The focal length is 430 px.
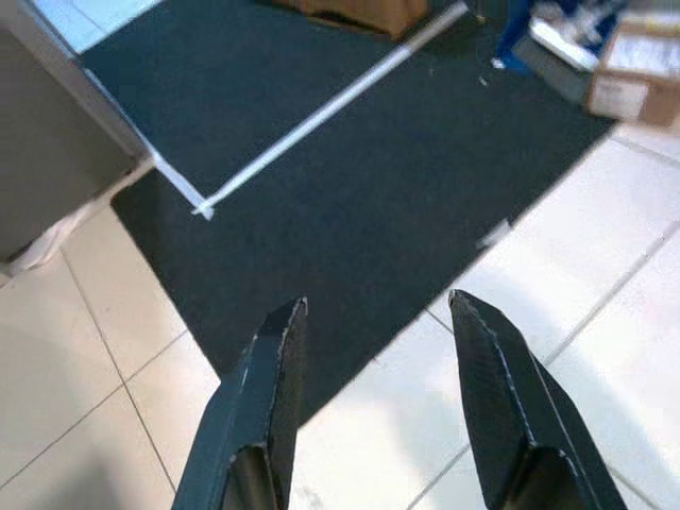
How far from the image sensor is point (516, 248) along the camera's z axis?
80.5cm

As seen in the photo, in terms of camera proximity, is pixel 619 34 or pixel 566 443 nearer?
pixel 566 443

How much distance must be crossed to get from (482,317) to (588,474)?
0.036m

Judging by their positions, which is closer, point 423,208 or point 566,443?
point 566,443

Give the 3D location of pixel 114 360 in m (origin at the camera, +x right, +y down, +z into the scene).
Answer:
(-0.478, 0.224, 0.903)

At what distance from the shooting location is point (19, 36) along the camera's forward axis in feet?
2.931

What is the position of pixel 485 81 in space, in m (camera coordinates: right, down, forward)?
(0.339, -0.413, 1.040)

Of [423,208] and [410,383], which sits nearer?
[410,383]

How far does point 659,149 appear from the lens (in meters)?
0.843

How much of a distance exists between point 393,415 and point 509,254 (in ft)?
1.178

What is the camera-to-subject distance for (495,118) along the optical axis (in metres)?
0.973

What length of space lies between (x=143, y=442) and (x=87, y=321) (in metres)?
0.343

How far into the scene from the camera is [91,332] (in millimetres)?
962

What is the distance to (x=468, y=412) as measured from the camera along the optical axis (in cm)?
9.4

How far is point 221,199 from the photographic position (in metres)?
1.049

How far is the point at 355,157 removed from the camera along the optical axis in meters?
1.011

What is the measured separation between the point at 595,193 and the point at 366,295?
479mm

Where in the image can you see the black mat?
[350,202]
